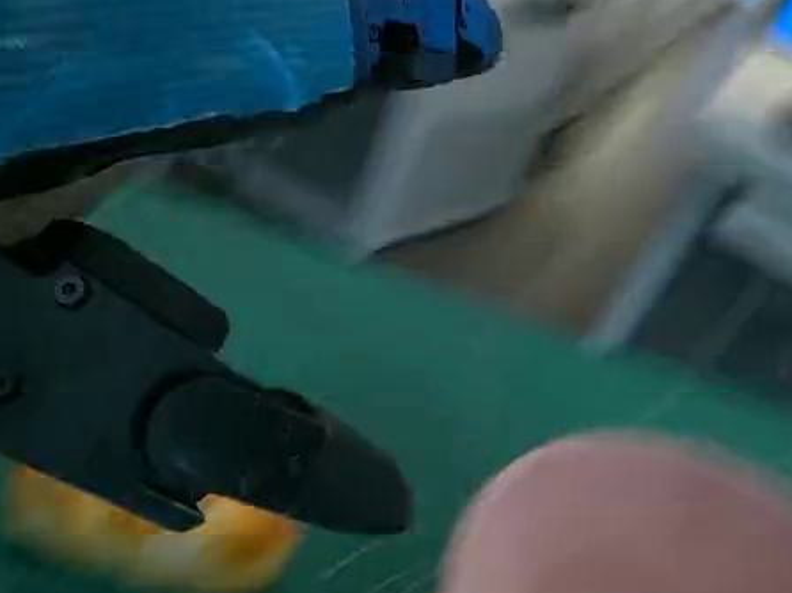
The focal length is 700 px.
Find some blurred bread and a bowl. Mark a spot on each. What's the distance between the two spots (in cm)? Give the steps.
Blurred bread: at (146, 549), depth ~ 23.6 cm
Bowl: at (688, 549), depth ~ 26.3 cm
Offset in the image plane ~ 19.8 cm
Depth offset = 26.3 - 23.6 = 2.7 cm
Total distance = sqrt(offset in the image plane**2 + depth offset**2) = sqrt(19.8**2 + 2.7**2) = 20.0 cm
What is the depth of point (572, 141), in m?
2.74
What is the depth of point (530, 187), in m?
2.29
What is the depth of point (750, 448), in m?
0.43
